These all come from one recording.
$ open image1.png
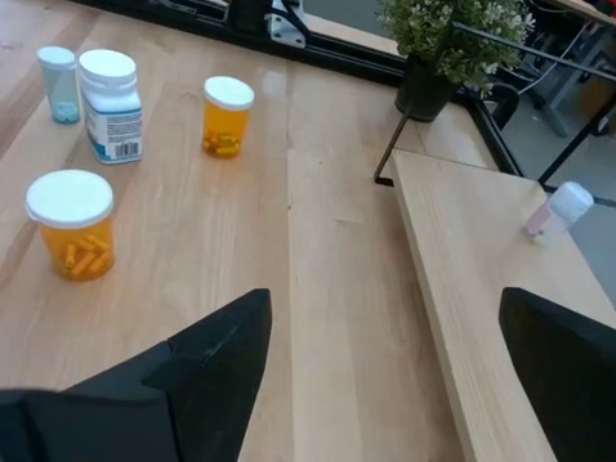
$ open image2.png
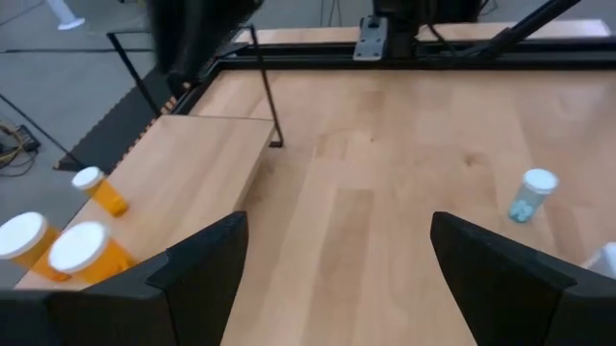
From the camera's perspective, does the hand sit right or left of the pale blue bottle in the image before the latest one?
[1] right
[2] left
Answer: 1
